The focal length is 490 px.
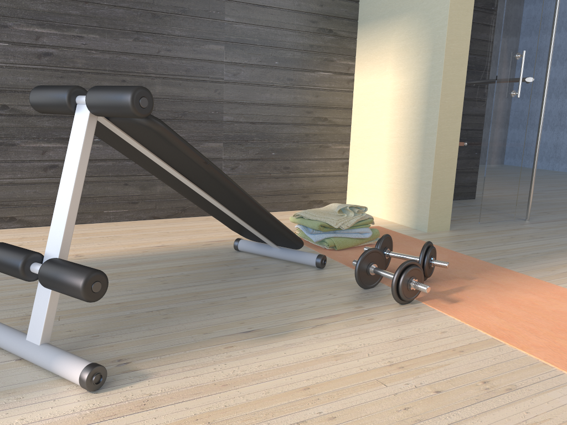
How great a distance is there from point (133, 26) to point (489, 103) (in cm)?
269

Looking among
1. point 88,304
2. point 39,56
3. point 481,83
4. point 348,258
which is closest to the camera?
point 88,304

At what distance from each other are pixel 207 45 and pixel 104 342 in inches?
85.9

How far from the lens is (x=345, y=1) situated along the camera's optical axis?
11.5 ft

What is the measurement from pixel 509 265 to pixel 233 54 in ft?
6.83

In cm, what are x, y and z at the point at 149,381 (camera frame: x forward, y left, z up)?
(127, 35, -44)

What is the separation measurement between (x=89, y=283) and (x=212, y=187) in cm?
64

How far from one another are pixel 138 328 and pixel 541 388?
1192 millimetres

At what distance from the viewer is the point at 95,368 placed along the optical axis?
120cm

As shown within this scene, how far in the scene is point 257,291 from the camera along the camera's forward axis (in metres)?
1.94

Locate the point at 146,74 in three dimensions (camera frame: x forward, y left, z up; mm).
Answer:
(2965, 827, 831)

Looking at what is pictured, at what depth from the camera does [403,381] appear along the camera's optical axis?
4.33 feet

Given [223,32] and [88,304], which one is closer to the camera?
[88,304]

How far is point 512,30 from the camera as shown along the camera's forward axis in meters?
3.16

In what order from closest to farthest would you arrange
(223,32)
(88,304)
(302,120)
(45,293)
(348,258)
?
1. (45,293)
2. (88,304)
3. (348,258)
4. (223,32)
5. (302,120)

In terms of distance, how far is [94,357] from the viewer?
4.54 feet

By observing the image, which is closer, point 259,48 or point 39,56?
point 39,56

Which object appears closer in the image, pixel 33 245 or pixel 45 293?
pixel 45 293

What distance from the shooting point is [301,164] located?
3594 mm

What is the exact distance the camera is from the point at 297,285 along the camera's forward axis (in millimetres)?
2032

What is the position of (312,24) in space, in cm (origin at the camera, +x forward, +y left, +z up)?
(342, -20, 131)

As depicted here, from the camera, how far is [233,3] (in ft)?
10.3

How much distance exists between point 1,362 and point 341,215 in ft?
5.91
